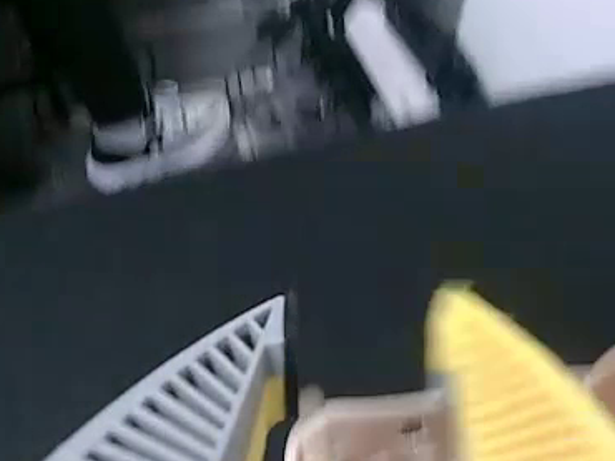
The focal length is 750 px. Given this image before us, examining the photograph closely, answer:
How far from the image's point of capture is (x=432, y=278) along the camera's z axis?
44.3cm

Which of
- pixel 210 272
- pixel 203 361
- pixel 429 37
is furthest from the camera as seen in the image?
pixel 429 37

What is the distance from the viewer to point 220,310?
16.76 inches

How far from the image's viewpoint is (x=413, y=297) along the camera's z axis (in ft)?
1.426

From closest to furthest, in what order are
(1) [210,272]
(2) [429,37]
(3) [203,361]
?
1. (3) [203,361]
2. (1) [210,272]
3. (2) [429,37]

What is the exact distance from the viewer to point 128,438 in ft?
0.302

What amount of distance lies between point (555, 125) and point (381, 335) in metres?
0.213

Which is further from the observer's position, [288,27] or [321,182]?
[288,27]

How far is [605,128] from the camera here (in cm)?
52.1

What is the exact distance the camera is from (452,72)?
4.676 ft

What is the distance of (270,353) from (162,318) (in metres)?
0.317

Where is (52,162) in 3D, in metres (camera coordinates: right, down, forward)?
(-0.506, -0.136, 1.514)

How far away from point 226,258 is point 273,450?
0.116m

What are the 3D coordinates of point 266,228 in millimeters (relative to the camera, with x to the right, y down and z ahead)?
(-25, -1, 460)

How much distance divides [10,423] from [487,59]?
1.119 metres

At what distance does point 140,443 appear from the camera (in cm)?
9.2

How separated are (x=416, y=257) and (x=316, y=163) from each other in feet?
0.305

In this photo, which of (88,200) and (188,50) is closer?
(88,200)

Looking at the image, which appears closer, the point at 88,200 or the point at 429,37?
the point at 88,200

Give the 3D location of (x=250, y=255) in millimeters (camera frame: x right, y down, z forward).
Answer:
(-34, 15, 448)

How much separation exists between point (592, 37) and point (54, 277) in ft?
2.804

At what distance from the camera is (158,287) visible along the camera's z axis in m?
0.433

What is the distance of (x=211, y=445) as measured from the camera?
9.2cm
